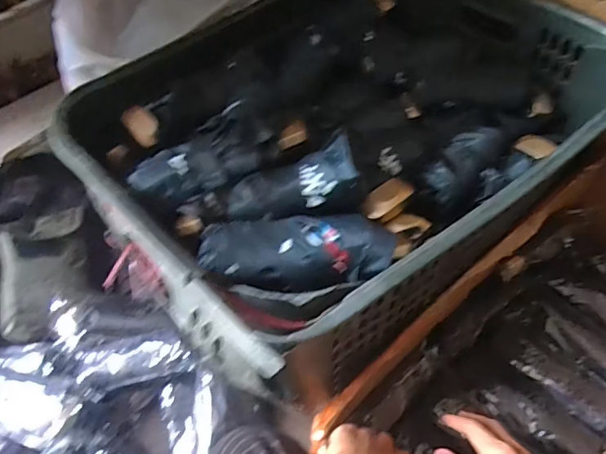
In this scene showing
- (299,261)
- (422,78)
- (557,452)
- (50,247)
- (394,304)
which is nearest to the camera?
(299,261)

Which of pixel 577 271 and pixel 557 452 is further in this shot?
pixel 577 271

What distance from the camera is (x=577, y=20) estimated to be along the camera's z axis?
0.532m

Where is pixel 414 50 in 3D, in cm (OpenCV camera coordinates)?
(14.3, -22.6, 60.3)

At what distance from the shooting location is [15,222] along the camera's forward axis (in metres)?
0.672

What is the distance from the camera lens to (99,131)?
0.504m

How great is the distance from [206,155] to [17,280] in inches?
14.85

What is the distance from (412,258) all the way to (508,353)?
29.4 centimetres

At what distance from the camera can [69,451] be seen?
51.6cm

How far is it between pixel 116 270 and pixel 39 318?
0.258m

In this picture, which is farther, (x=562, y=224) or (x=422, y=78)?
(x=562, y=224)

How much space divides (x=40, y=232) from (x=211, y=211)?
354mm

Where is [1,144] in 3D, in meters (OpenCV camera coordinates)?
(-0.664, -0.181, 1.037)

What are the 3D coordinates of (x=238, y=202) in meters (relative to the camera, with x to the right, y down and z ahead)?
(-0.054, -0.020, 0.396)

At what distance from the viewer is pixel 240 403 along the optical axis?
0.563 m

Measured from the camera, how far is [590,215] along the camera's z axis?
675mm

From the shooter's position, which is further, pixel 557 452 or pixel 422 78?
pixel 422 78

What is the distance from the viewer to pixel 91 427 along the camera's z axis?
54.7 centimetres

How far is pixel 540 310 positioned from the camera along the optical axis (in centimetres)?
60.2

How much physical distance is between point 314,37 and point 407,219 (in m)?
0.325

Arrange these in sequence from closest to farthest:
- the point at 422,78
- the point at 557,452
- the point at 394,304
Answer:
the point at 394,304, the point at 557,452, the point at 422,78

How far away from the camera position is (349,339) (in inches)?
17.45

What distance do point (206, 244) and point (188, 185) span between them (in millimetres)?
75
